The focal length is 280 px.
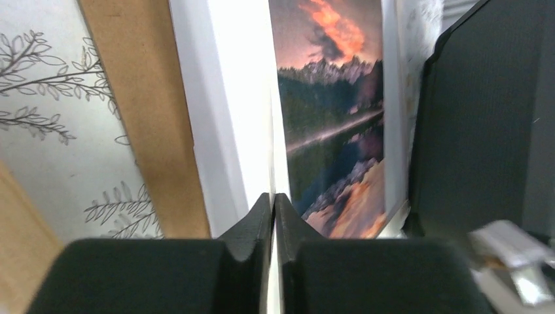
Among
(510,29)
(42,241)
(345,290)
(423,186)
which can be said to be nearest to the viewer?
(345,290)

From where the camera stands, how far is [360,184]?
31.0cm

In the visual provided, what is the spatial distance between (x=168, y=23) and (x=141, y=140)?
55 mm

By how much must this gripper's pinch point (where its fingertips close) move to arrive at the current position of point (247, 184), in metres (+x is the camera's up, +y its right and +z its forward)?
(0.004, -0.017, 0.023)

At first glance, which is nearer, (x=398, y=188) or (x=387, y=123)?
(x=387, y=123)

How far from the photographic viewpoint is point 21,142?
0.094 metres

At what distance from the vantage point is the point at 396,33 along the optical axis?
370 mm

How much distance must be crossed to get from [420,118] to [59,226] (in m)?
0.483

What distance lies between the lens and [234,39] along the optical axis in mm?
156

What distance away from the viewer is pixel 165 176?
134mm

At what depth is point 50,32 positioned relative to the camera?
3.84 inches

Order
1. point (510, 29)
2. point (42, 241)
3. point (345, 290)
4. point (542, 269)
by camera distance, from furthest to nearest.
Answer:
point (510, 29) → point (542, 269) → point (42, 241) → point (345, 290)

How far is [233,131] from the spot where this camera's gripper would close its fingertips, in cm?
4.4

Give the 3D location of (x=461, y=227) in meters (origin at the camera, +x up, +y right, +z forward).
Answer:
(-0.075, 0.201, 0.307)

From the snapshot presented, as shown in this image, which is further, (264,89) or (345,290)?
(264,89)

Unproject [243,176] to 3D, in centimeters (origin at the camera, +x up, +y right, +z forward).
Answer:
(-1.0, -2.1, 16.9)

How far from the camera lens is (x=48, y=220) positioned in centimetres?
10.1

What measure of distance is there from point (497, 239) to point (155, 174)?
0.734 ft

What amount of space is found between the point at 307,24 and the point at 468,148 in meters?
0.241

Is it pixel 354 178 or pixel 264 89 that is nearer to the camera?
pixel 264 89

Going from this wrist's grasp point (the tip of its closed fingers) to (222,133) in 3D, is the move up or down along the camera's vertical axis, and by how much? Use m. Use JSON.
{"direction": "up", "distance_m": 0.034}

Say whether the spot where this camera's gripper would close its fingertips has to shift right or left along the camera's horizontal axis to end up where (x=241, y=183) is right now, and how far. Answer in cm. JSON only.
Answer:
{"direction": "left", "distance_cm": 2.0}

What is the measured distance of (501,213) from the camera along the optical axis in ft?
0.839

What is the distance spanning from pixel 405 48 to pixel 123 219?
422 mm

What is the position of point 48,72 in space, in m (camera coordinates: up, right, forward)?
(0.031, -0.081, 0.098)

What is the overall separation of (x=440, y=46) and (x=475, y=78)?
0.397ft

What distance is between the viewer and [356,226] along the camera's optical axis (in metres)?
0.311
